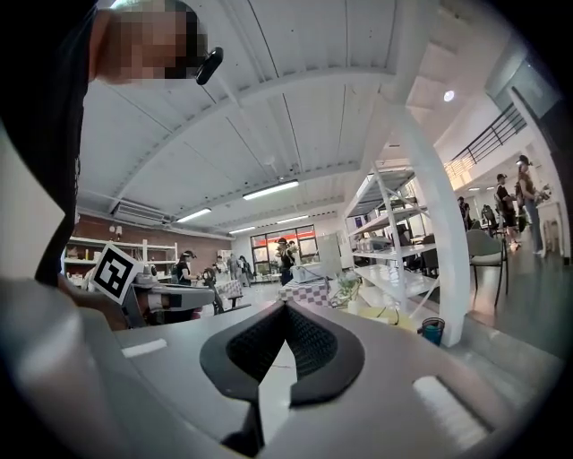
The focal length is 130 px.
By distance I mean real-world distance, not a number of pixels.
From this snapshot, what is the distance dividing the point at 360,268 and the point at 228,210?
396.0 cm

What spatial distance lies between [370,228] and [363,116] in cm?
170.0

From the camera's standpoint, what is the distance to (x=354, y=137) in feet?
5.994

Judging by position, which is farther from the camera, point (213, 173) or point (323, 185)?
point (323, 185)

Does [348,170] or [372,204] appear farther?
[348,170]

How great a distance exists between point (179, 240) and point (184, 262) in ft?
8.716

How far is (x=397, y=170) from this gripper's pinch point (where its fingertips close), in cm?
172.0

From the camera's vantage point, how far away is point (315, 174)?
2.681m

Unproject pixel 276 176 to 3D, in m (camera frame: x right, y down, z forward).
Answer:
(-0.194, -1.228, 2.776)

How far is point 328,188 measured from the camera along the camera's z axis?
12.195 feet

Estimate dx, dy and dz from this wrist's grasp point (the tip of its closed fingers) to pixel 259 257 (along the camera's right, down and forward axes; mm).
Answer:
(-937, 836, 4710)

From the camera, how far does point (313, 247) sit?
514.3 cm

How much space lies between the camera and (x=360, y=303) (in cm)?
233.0

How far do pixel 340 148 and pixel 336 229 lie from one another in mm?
3248

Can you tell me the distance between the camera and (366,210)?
250.6cm

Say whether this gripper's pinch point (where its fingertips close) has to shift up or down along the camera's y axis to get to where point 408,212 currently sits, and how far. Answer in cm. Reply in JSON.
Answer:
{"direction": "up", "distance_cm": 28.0}

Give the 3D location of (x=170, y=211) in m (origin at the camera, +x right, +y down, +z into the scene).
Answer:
(-3.267, -0.633, 3.156)

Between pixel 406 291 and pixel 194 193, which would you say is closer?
pixel 406 291

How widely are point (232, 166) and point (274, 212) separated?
2.590m

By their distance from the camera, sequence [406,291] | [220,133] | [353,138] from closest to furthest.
[406,291] → [220,133] → [353,138]

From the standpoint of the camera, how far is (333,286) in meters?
3.978

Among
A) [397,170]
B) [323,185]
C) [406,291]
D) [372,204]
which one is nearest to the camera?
[406,291]

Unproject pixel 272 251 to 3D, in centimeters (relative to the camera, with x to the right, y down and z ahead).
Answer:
(-44.9, 65.2, 478.5)

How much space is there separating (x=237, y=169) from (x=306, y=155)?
4.253ft

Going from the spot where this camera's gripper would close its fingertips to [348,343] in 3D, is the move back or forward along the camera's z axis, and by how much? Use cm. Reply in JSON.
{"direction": "back", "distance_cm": 5.0}

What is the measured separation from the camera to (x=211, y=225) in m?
4.843

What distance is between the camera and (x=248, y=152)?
6.430 ft
